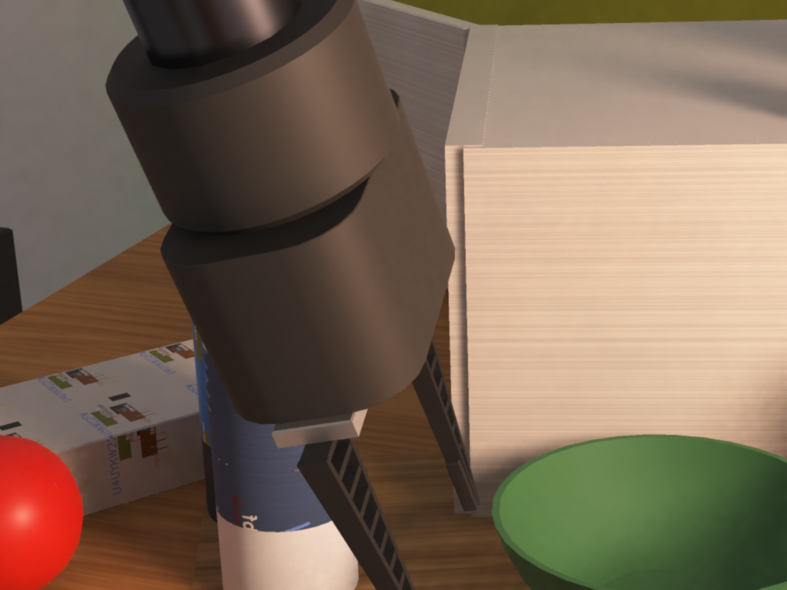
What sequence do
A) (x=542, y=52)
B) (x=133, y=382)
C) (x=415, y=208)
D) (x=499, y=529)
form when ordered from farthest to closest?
1. (x=542, y=52)
2. (x=133, y=382)
3. (x=499, y=529)
4. (x=415, y=208)

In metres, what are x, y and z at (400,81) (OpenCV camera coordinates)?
(0.004, -0.142, 1.050)

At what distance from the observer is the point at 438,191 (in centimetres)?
103.0

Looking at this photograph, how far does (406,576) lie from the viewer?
0.460 m

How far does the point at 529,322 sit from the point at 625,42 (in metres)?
0.253

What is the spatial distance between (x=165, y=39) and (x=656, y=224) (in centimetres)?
34.7

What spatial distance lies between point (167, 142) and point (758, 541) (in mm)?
386

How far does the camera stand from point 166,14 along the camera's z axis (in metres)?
0.387

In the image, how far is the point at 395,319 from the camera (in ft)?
1.359

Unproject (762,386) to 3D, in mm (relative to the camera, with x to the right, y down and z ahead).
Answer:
(166, 41, 713)

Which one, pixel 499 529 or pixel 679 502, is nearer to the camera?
pixel 499 529

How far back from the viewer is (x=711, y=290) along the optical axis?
2.296 feet

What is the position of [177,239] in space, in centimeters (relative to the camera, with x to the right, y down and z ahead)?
(-5.7, -1.5, 41.7)

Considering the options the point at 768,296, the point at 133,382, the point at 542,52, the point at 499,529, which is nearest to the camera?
the point at 499,529

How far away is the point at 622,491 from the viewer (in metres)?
0.708

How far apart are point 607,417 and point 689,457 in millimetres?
42

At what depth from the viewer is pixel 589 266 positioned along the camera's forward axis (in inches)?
27.60

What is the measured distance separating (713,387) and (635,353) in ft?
0.129

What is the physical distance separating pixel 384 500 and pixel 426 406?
259 mm

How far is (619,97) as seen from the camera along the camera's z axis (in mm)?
770

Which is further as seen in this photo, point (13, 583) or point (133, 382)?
point (133, 382)

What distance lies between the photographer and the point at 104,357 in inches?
37.80
